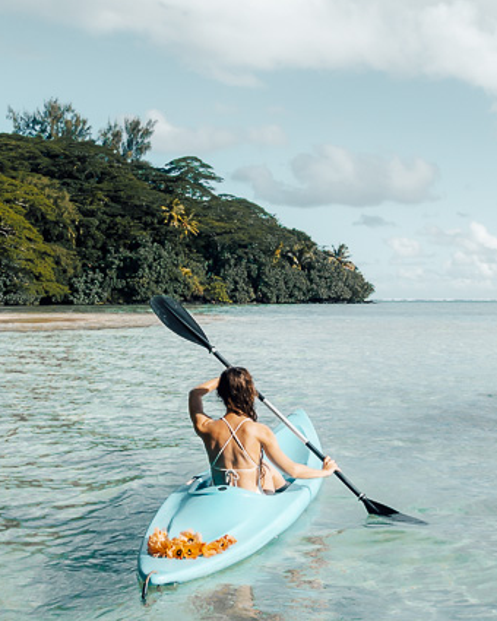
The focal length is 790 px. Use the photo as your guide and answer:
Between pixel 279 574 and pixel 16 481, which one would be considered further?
pixel 16 481

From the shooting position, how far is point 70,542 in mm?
5711

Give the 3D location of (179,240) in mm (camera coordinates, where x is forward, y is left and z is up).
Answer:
(67064, 5922, 5974)

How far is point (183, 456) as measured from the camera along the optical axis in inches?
350

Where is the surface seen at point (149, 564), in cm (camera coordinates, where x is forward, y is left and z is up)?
(464, 58, -151)

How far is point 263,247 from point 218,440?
231 feet

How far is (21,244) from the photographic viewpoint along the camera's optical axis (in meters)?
53.7

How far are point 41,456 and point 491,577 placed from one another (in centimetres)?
516

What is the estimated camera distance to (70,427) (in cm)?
1033

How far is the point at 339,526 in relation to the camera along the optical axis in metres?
6.34

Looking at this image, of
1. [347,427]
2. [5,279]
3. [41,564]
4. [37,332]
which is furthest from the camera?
[5,279]

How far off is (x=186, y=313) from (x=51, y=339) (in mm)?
18772

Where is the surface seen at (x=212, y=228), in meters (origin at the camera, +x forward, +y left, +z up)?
(72.13, 3.29, 7.50)

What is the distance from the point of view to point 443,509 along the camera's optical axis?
6869 mm

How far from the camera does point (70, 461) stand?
8435mm

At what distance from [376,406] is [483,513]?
6.01 m

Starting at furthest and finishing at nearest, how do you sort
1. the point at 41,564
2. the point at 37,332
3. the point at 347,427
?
the point at 37,332, the point at 347,427, the point at 41,564

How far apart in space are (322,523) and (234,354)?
15909 millimetres

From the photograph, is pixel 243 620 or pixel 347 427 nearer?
pixel 243 620

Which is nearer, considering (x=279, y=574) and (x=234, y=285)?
(x=279, y=574)

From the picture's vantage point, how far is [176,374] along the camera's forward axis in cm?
1694

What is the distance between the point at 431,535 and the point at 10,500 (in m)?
3.56

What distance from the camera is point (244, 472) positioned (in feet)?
18.3
